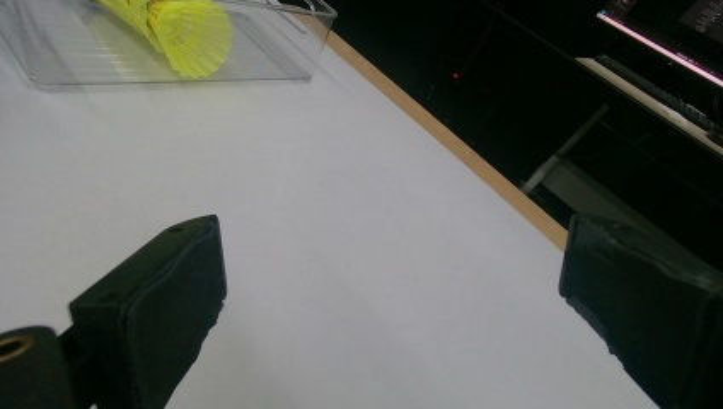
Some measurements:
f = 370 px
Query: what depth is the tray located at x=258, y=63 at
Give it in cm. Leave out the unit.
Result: 35.7
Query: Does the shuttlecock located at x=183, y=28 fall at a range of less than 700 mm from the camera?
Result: yes
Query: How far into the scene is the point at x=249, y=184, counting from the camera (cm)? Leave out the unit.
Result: 26.8
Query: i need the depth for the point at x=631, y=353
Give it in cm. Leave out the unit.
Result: 7.2
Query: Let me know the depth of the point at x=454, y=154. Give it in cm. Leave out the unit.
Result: 48.0
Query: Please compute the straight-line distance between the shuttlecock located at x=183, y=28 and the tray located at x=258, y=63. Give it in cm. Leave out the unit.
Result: 8.2
